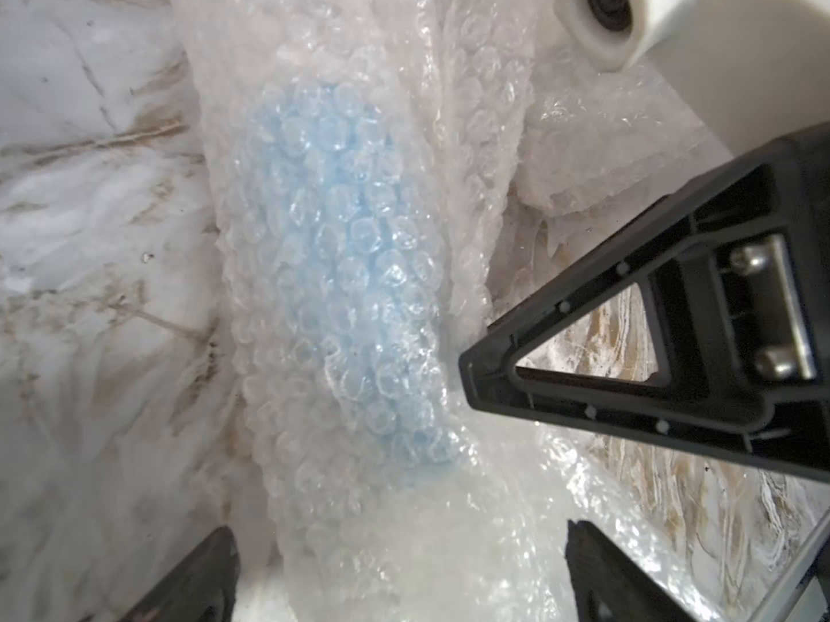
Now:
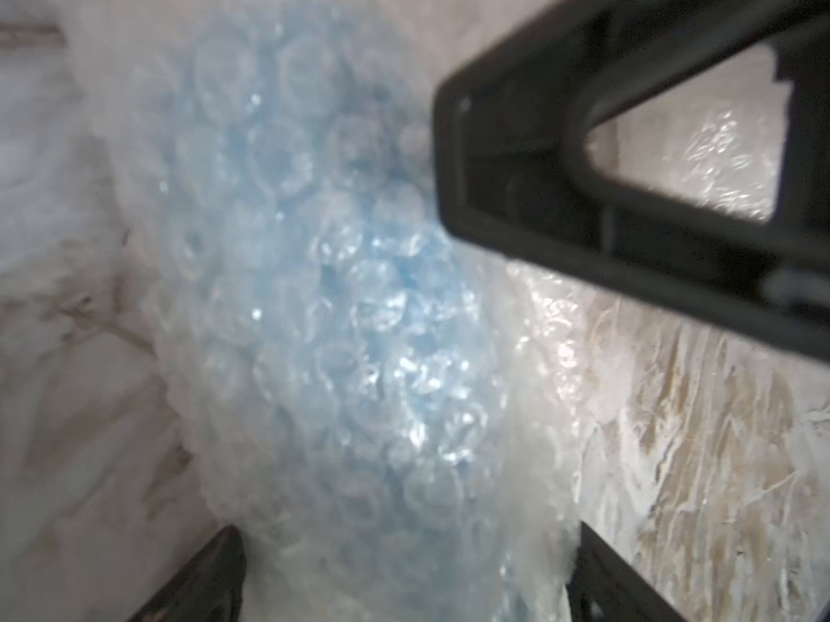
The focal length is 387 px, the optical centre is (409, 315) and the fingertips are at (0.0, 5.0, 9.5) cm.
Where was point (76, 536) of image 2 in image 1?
[128, 447]
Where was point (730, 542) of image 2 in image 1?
[694, 459]
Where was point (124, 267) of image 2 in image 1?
[144, 274]
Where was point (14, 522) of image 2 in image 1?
[90, 438]
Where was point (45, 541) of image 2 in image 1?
[109, 449]
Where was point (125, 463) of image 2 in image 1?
[156, 398]
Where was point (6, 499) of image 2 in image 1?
[84, 423]
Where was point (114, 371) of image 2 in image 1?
[143, 339]
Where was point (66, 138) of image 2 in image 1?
[104, 203]
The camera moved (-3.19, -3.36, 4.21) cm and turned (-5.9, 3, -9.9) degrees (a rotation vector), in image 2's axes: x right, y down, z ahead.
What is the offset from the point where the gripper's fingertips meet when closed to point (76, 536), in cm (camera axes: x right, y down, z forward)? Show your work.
Same point in image 1: (128, 447)
Lens distortion: small
Corrected for the turn = (128, 447) rotated by (5.9, -3, 9.9) degrees = (87, 356)
Shift in y = 356 - 536 = -180 px
Pixels from centre = 356 - 315 = 41 px
Depth = (focal length · move down - pixels from centre · move ahead) / shift = (387 · (-3.36) - 41 · 4.21) / (-180) = (-1300.32 - 172.61) / (-180) = -1472.93 / (-180) = 8.2 cm
Right of the camera ≈ -7.1 cm
Down from the camera ≈ 4.4 cm
Offset = (right, down, depth) - fingertips = (-7.1, 4.4, 8.2) - (0.0, 5.0, 9.5) = (-7.1, -0.6, -1.3) cm
Would the fingertips close on that exact spot? no
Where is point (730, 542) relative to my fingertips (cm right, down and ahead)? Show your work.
Same point in image 1: (694, 459)
Lens distortion: small
Corrected for the turn = (694, 459) rotated by (5.9, -3, 9.9) degrees = (631, 453)
Shift in x = 631 - 730 = -99 px
Pixels from centre = 631 - 409 = 222 px
Depth = (focal length · move right - pixels from centre · move ahead) / shift = (387 · (-3.19) - 222 · 4.21) / (-99) = (-1234.53 - 934.62) / (-99) = -2169.15 / (-99) = 21.9 cm
Right of the camera ≈ 18.3 cm
Down from the camera ≈ 12.1 cm
Offset = (right, down, depth) - fingertips = (18.3, 12.1, 21.9) - (0.0, 5.0, 9.5) = (18.3, 7.1, 12.4) cm
Would the fingertips close on that exact spot? no
